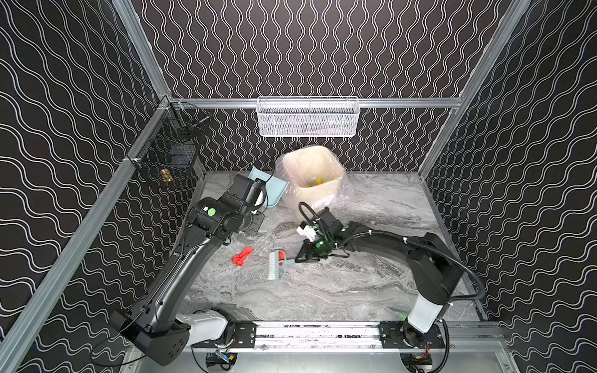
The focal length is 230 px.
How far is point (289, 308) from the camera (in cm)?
82.0
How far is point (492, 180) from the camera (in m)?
0.799
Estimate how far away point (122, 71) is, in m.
0.714
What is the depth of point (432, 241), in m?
0.496
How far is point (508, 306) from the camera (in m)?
0.734
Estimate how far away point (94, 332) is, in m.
0.613
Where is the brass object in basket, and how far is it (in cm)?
(166, 174), 83.2 cm
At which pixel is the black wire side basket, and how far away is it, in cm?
(169, 152), 93.2 cm
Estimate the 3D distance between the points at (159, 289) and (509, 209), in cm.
98.0
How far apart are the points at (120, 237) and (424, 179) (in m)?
1.359
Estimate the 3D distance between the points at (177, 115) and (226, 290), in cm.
74.4
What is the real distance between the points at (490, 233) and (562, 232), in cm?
23.2
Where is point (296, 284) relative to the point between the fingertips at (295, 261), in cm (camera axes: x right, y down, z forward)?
0.4, 9.7, 3.4
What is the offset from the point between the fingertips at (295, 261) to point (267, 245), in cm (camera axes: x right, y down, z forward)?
-12.0, -2.9, 13.9
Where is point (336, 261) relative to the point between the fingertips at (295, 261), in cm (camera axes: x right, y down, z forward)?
16.1, 2.6, 9.0
